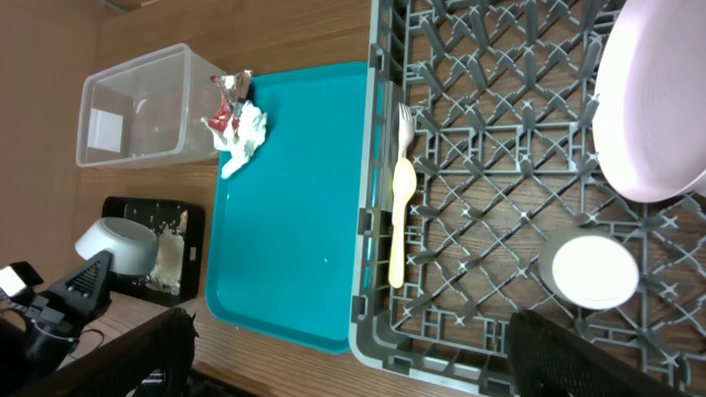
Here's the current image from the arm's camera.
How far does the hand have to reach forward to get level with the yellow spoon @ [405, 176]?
Approximately 32.4 cm

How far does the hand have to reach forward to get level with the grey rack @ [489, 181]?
Approximately 31.3 cm

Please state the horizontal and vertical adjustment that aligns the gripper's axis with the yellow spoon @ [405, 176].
Right 6.4 cm, down 8.4 cm

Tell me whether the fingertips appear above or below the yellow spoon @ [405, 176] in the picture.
Below

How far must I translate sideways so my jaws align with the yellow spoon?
Right 6.4 cm

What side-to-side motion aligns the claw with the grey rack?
Right 16.0 cm

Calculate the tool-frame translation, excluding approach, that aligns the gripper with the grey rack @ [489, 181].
Right 16.0 cm, down 8.5 cm

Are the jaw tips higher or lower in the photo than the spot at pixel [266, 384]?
Higher

